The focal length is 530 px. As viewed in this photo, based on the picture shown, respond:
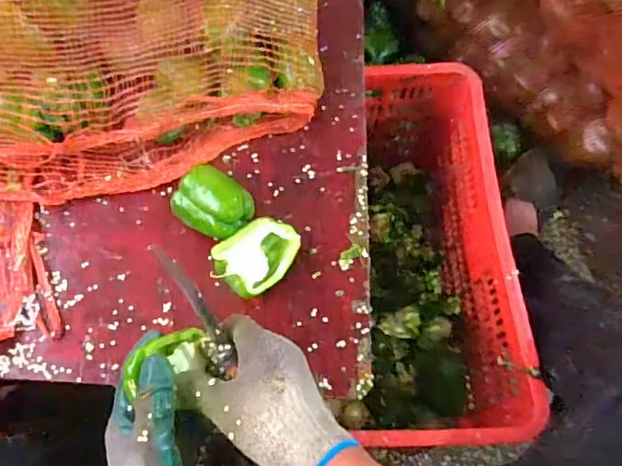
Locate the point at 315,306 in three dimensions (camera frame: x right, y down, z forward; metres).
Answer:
(0.003, 0.079, 0.561)

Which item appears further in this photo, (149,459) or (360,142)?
(360,142)

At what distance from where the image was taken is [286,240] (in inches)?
22.08

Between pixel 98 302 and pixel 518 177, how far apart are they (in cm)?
80.7

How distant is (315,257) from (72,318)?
272mm

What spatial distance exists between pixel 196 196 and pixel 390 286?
40.6 centimetres

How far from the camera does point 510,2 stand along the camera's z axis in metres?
0.929

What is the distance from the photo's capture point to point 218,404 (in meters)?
0.401

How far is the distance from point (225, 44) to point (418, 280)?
0.469 meters

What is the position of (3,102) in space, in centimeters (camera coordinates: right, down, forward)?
(-33.8, -14.3, 54.9)

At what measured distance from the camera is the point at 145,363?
408 millimetres

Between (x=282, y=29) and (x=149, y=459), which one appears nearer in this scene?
(x=149, y=459)

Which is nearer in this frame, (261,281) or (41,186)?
(261,281)

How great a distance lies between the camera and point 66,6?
544mm

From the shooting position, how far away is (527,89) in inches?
38.61

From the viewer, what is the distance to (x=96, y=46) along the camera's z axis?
0.564 meters

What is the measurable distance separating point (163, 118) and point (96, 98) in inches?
3.05

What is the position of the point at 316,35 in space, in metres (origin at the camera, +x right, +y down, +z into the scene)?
(0.004, -0.236, 0.649)

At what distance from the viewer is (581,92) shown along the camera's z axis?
3.103 feet

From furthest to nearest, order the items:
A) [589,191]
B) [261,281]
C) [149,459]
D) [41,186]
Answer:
[589,191], [41,186], [261,281], [149,459]

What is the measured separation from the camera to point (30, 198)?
578mm

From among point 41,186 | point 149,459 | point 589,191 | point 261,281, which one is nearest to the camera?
point 149,459

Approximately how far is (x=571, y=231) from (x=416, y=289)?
14.03 inches
